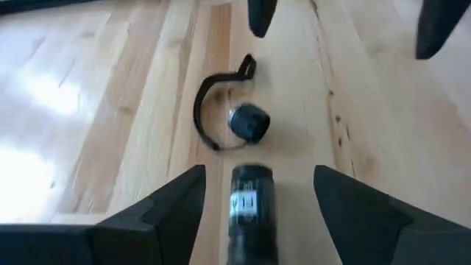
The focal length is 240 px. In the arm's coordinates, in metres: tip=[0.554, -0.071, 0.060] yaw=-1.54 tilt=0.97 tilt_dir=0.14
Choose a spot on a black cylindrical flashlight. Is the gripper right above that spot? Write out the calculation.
Black cylindrical flashlight: pixel (252, 250)
Going straight down, the gripper lands at: (264, 202)
Error right in the picture ~ -0.008 m
Error up in the picture ~ -0.026 m
Picture right, in the arm's axes = (cos(yaw), sin(yaw)) = (cos(-1.54), sin(-1.54)) = (0.031, -1.000)
Picture up, in the arm's axes = (-sin(yaw), cos(yaw)) = (1.000, 0.031)
Move = error right * picture right + error up * picture up = -0.008 * (0.031, -1.000) + (-0.026) * (1.000, 0.031) = (-0.026, 0.007) m
Target = tip + move = (0.554, -0.071) + (-0.026, 0.007) = (0.528, -0.064) m
Length of the move = sqrt((-0.026)**2 + 0.007**2) = 0.027 m
Lined up (within 0.02 m)? 0.027 >= 0.02, so no
